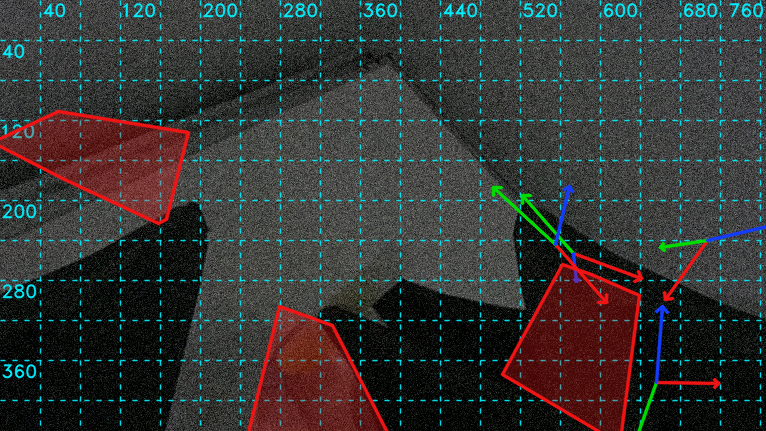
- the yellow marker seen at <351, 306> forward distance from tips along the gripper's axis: 4.3 cm
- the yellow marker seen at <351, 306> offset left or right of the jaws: left by 0.8 cm
